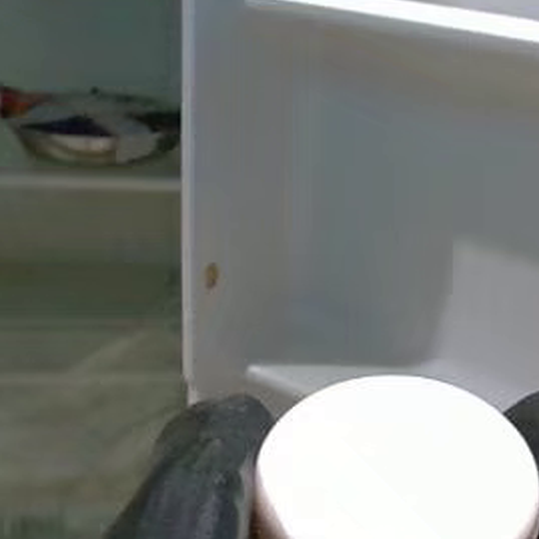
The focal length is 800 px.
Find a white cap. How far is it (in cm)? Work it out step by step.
Location: (397, 485)
Edge pixels: (259, 530), (535, 530)
Size in pixels = 535 − 259 = 276 px
True size ≈ 2.6 cm
Depth = focal length × true size / size in pixels = 800 × 2.6 / 276 = 7.5 cm
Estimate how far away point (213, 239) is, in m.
0.426
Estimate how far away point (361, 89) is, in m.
0.397
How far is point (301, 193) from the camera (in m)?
0.443
